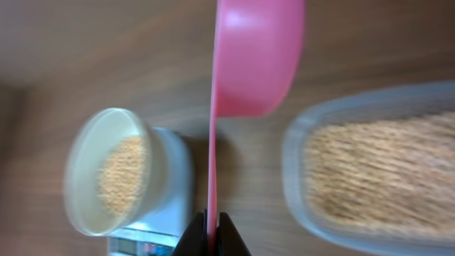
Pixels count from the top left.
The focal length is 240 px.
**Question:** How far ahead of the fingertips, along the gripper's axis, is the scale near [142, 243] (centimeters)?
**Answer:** 19.0 cm

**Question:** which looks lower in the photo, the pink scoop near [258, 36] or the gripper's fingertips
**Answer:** the gripper's fingertips

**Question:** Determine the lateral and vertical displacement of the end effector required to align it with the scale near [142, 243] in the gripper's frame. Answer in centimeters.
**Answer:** left 10.6 cm and down 22.7 cm

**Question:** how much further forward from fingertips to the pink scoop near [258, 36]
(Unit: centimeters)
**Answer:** 2.6 cm

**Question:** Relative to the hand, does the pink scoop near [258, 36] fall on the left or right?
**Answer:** right

